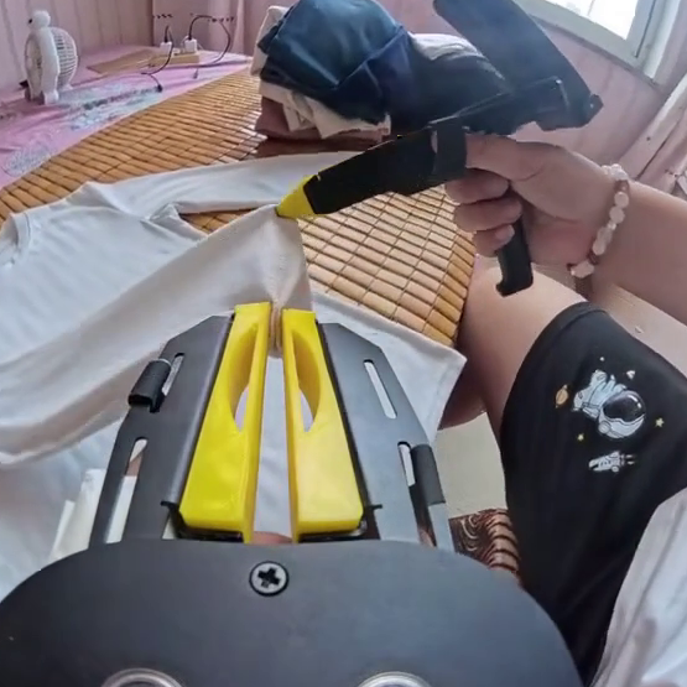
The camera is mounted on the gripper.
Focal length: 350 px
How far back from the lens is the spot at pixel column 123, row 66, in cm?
The depth is 78.7 centimeters.

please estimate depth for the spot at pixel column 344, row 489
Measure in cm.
About 7.0 centimeters from the camera.

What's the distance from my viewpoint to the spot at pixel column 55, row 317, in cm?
30.3 centimeters, roughly.

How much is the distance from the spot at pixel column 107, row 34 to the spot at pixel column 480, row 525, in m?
Looks like 2.199 meters.

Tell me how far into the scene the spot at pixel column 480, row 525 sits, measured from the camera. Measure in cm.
33.1 centimeters, roughly.

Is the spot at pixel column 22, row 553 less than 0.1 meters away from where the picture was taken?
Nope.

